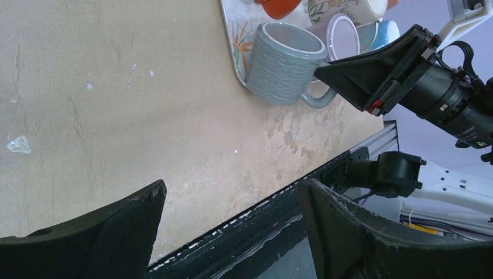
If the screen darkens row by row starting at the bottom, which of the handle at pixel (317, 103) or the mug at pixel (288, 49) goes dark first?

the handle

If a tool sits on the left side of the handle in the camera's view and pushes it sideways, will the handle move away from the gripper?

yes

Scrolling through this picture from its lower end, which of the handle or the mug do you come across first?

the handle

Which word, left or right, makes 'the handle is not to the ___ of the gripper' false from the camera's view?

right

